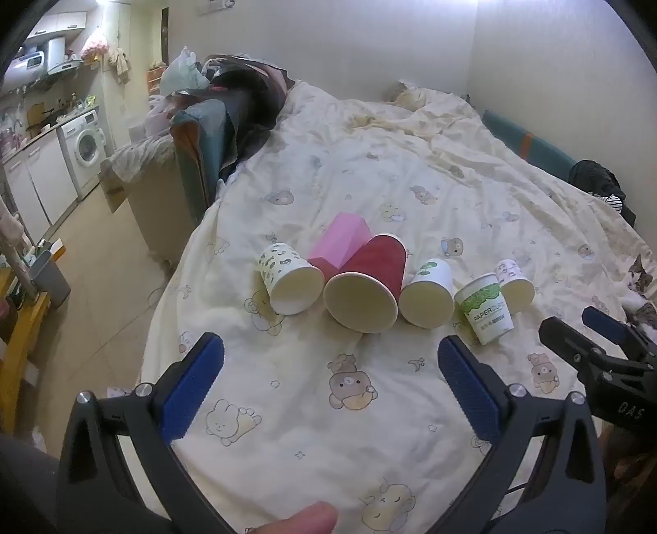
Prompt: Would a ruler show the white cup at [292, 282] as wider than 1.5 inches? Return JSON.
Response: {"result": true}

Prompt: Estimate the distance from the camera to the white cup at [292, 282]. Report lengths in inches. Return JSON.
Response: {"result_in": 11.1}

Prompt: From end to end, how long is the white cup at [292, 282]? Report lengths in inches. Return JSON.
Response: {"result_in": 3.4}

